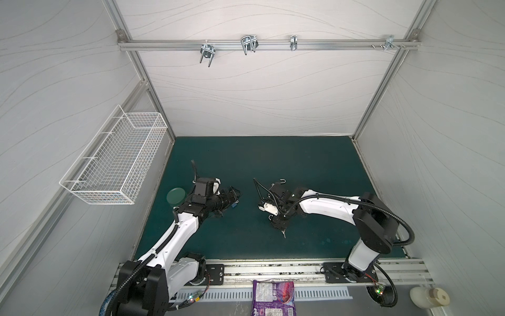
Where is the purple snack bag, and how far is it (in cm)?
(269, 298), 68.6 cm
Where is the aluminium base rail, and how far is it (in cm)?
(242, 272), 76.5 cm
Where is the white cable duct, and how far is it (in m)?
(184, 297), 0.707 m
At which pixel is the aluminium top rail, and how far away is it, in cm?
(123, 45), 78.2 cm
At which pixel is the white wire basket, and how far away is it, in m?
(114, 168), 0.696 m
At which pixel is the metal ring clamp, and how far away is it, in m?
(293, 45), 0.799 m
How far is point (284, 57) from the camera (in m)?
0.888
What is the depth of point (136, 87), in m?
0.895
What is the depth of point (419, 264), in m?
0.794
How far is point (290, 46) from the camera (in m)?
0.808
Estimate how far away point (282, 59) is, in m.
0.898
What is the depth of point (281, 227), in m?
0.779
